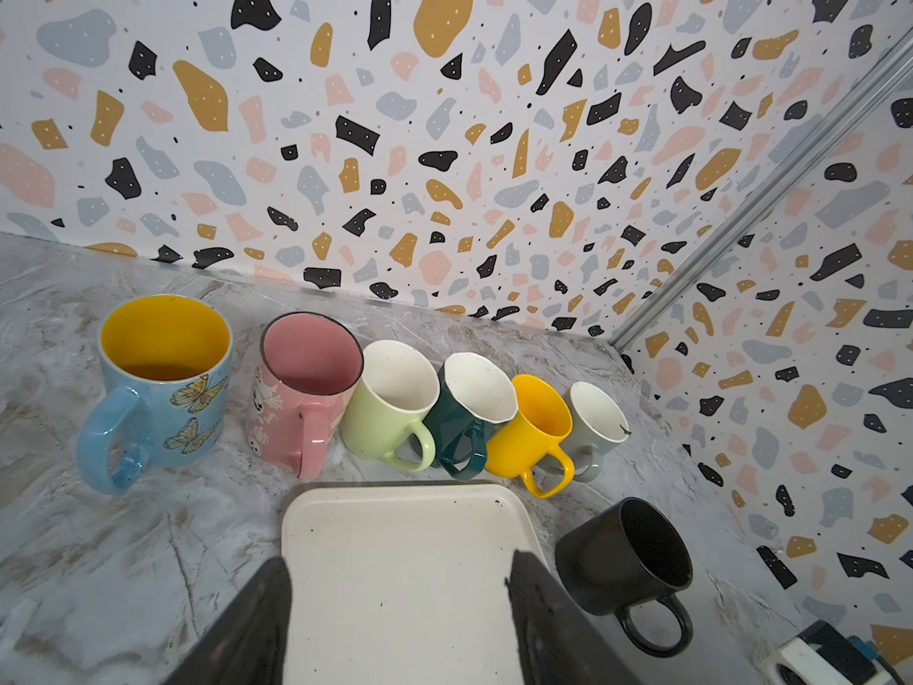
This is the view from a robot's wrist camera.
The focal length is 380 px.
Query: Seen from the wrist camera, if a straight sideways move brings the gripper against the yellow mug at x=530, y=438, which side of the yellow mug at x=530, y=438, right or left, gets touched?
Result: left
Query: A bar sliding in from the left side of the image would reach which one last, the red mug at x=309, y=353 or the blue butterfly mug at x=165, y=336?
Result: the red mug
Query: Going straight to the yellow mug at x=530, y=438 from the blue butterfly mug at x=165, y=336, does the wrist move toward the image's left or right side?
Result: right
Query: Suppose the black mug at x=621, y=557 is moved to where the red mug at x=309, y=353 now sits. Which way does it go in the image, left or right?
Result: left
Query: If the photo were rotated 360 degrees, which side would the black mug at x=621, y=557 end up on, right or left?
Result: right
